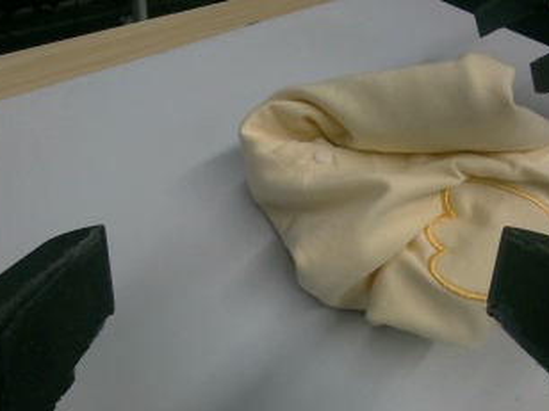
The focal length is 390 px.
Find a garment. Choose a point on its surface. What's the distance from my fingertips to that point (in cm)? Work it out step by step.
Where the fingertips would meet: pixel (298, 239), depth ≈ 11.4 cm
Garment: pixel (423, 205), depth ≈ 16.9 cm
Forward = object depth − fingertip depth = 16.9 − 11.4 = 5.5 cm
Right of the fingertips ≈ 5.9 cm
Down from the fingertips ≈ -1.1 cm
Distance = √(forward² + right² + down²) = √(5.5² + 5.9² + (-1.1)²) = 8.1 cm
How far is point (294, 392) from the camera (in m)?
0.16
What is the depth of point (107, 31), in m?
0.38
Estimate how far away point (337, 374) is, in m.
0.17
